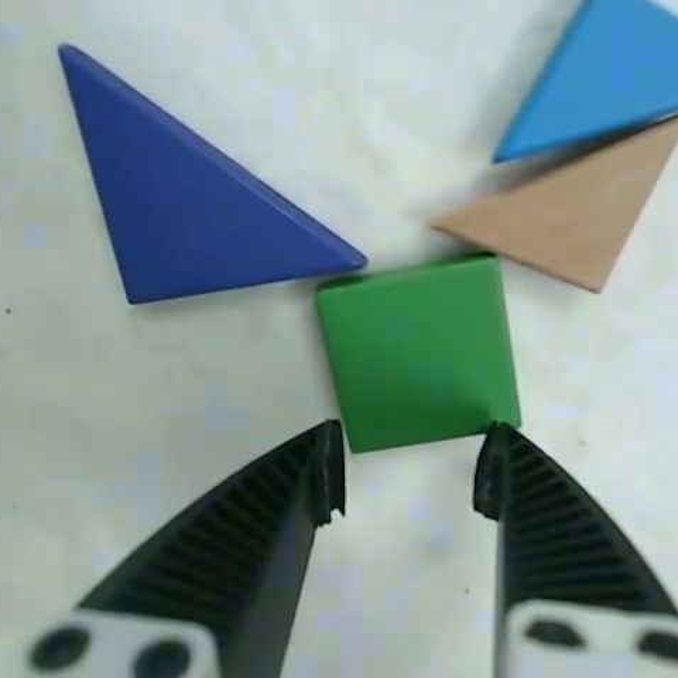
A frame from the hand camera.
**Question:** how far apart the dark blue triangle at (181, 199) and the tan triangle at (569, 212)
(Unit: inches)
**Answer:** 2.8 in

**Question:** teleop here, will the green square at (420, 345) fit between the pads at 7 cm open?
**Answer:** Yes

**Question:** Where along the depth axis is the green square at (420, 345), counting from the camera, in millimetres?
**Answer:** 122 mm

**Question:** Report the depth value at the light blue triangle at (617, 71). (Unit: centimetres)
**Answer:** 10.4 cm

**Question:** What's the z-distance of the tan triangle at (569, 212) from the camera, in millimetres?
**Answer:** 112 mm

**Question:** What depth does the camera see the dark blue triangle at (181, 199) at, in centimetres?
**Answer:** 11.7 cm

